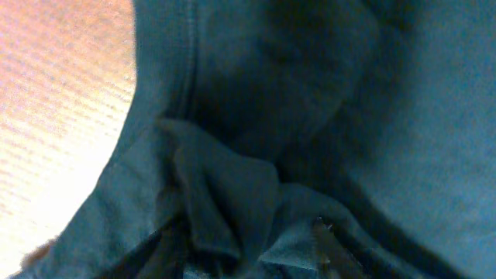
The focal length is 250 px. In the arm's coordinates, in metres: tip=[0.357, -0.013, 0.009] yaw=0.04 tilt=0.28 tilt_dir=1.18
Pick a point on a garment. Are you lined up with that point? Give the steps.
Garment: pixel (312, 113)
Going straight down, the gripper lands at: (245, 220)
Error right in the picture ≈ 0.029 m
Error up in the picture ≈ 0.042 m
Picture right, in the arm's axes = (cos(yaw), sin(yaw)) = (cos(0.04), sin(0.04)) = (0.999, 0.040)
Picture up, in the arm's axes = (-sin(yaw), cos(yaw)) = (-0.040, 0.999)
Move = error right × picture right + error up × picture up = 0.029 × (0.999, 0.040) + 0.042 × (-0.040, 0.999) = (0.027, 0.043) m
Target = tip + move = (0.357, -0.013) + (0.027, 0.043) = (0.384, 0.030) m
Distance to move = √(0.027² + 0.043²) = 0.051 m
Lined up (within 0.02 m)? 0.051 ≥ 0.02, so no
